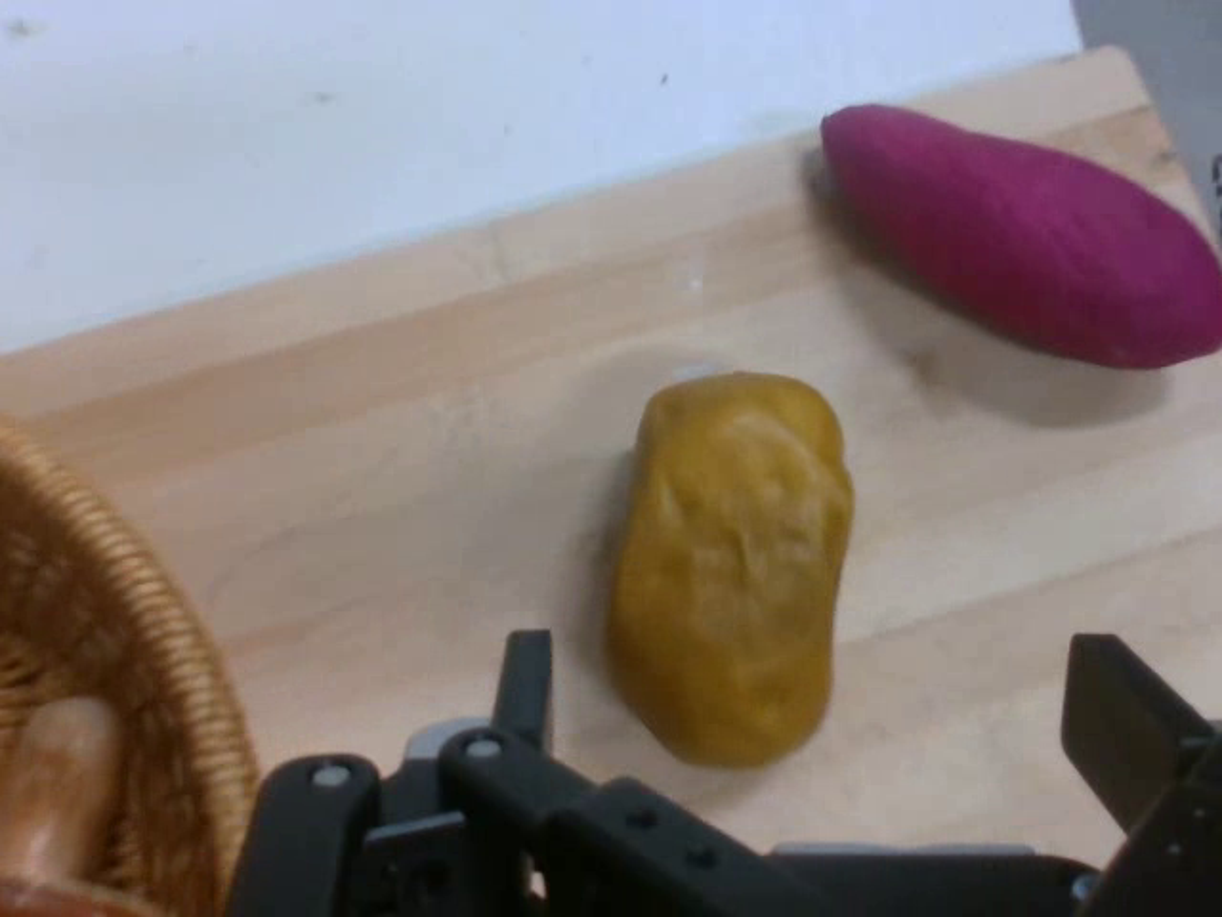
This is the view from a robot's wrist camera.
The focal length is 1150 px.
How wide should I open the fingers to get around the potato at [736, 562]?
5.2 cm.
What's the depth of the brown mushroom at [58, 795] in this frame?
24.6 cm.
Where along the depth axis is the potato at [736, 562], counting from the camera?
26.2 cm.
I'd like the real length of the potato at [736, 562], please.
9.5 cm.
